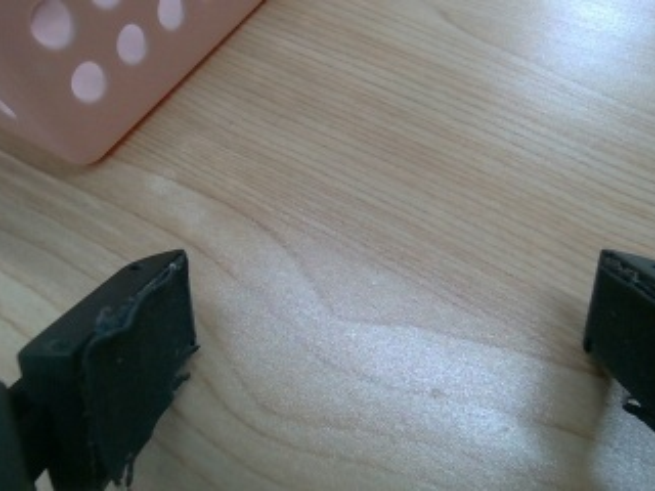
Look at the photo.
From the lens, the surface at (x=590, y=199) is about 0.114 meters away.
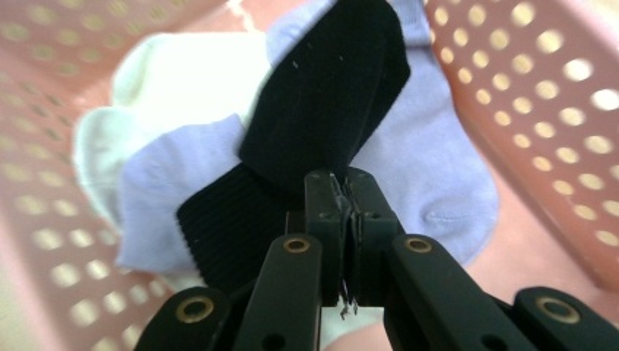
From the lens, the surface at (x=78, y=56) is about 0.177 meters away.
